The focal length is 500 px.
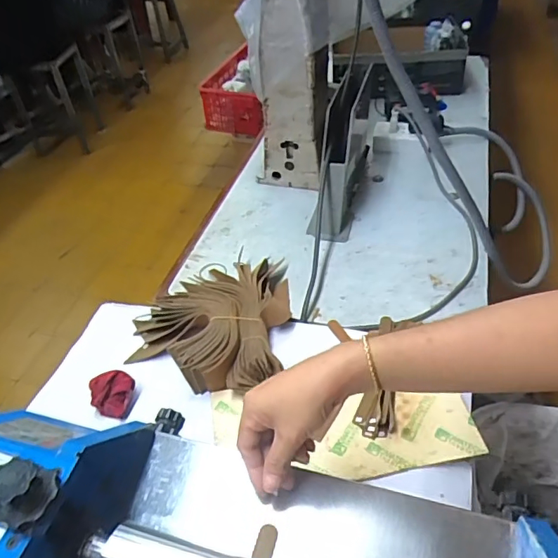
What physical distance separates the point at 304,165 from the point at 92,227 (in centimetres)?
142.2

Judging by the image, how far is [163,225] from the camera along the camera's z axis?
87.04 inches

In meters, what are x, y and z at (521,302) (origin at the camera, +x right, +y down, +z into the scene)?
(0.186, 0.018, 0.385)

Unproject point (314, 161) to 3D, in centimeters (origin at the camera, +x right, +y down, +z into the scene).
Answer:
(6.9, -22.9, 97.8)

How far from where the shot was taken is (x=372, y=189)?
3.327 feet

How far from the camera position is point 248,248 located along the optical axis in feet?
2.91

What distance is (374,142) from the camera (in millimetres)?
1100

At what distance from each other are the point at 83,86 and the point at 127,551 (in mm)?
2696

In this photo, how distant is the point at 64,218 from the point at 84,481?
200.7 cm

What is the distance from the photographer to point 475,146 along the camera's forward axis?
1.09 metres

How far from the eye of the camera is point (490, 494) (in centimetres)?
119.3

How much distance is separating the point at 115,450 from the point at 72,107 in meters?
2.53

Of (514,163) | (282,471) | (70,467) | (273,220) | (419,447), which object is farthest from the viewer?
(514,163)

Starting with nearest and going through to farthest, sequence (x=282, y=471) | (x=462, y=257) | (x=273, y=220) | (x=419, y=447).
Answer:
1. (x=282, y=471)
2. (x=419, y=447)
3. (x=462, y=257)
4. (x=273, y=220)

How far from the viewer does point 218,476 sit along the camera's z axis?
0.47 metres

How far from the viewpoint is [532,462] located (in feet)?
3.77

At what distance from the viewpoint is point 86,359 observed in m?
0.75

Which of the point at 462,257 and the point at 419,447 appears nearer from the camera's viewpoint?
the point at 419,447

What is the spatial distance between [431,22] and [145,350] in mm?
1174

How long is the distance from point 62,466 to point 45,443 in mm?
73

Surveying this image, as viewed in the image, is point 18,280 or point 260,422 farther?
point 18,280

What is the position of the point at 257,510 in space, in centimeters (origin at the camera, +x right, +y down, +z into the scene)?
(-2.0, 21.5, 46.6)

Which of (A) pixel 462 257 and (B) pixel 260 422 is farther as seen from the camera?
(A) pixel 462 257
